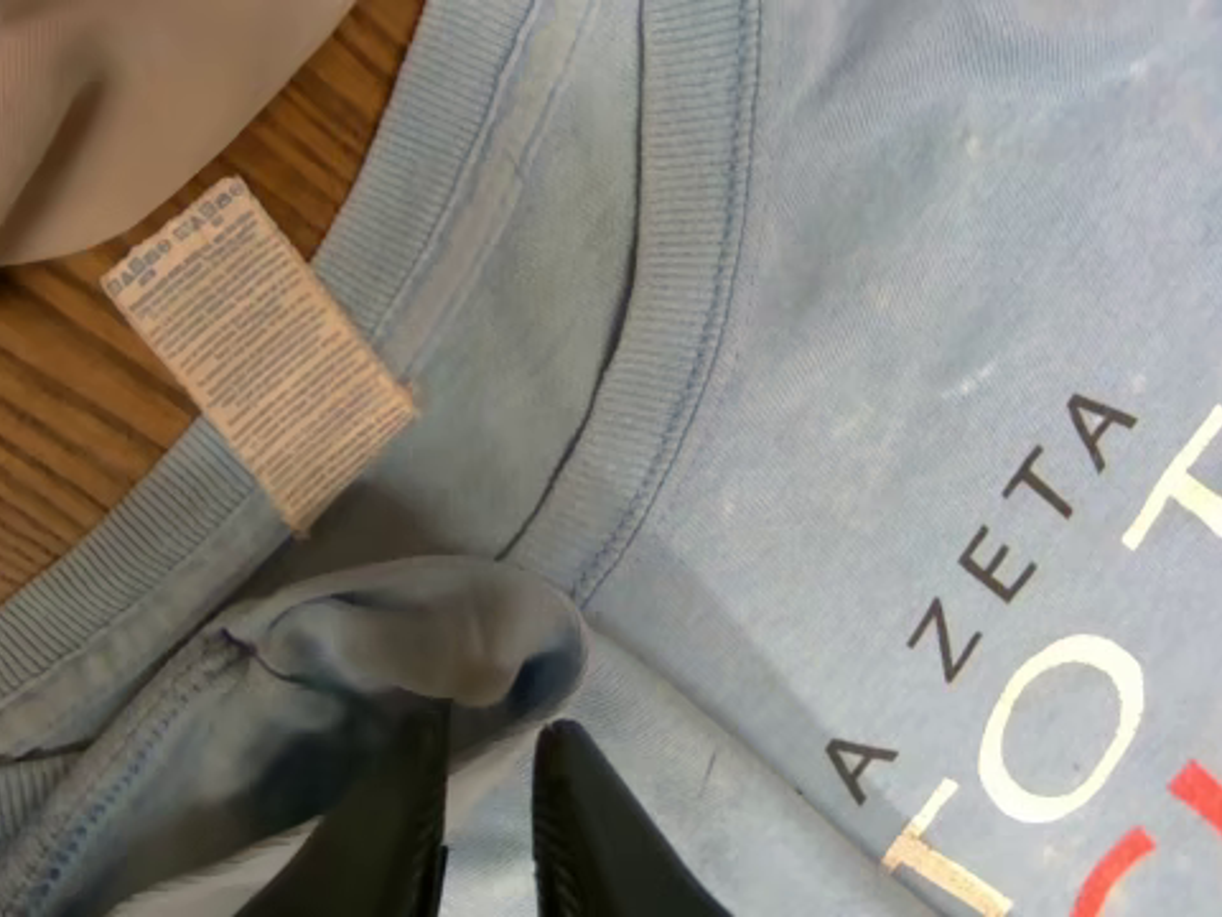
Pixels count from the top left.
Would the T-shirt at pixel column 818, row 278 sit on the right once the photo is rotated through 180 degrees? no
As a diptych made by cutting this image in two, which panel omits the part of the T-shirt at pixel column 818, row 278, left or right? left
